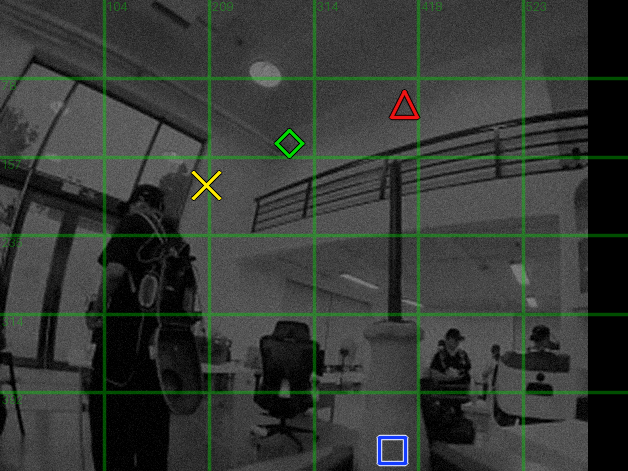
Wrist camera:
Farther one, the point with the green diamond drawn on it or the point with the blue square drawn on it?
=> The point with the green diamond drawn on it.
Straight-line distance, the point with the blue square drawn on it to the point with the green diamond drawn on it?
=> ~6.47 m.
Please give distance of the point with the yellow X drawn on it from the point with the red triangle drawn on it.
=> ~3.58 m.
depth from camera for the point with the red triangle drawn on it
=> ~4.33 m.
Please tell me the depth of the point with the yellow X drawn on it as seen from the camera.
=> ~5.52 m.
